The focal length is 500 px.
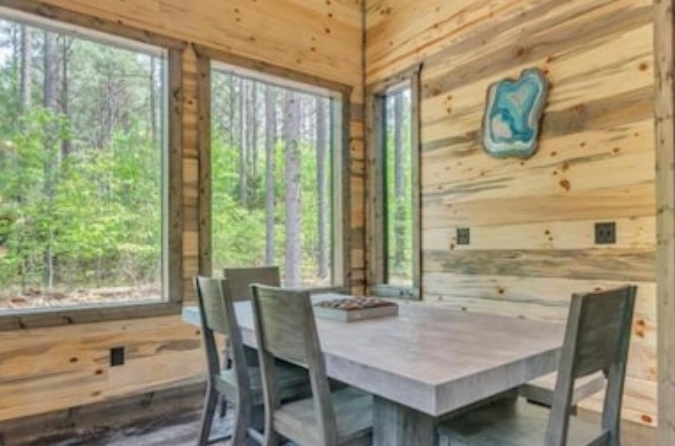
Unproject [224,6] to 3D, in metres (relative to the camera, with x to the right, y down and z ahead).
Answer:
(-0.76, -1.54, 3.89)

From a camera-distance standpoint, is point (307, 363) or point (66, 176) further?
point (66, 176)

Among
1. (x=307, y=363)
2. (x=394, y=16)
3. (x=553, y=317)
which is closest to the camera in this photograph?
(x=307, y=363)

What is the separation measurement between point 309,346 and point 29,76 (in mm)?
2732

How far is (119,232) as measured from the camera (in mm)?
3520

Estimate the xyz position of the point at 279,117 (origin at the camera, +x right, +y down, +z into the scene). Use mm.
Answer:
(-426, -833, 4221)

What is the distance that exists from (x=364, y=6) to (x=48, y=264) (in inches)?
125

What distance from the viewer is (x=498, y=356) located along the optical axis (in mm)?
1360

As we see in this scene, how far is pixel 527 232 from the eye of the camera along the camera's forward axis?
2915 mm

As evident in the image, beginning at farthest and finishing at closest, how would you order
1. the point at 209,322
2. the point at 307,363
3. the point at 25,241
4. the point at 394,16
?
the point at 394,16
the point at 25,241
the point at 209,322
the point at 307,363

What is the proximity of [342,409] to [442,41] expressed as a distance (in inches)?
113

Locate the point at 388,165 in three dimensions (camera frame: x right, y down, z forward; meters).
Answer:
(0.48, -0.50, 4.40)

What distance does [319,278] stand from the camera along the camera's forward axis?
4.33 m

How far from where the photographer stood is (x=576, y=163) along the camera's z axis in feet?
8.66

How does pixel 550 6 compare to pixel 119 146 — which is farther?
pixel 119 146

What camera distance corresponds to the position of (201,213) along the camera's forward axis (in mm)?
3690

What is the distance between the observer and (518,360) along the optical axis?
4.29ft

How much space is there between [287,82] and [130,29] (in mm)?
1123

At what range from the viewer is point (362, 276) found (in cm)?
442

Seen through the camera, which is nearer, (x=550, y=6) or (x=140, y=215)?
(x=550, y=6)

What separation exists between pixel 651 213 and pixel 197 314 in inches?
90.0

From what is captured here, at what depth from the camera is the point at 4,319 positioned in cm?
310

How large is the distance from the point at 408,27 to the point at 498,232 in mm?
1916
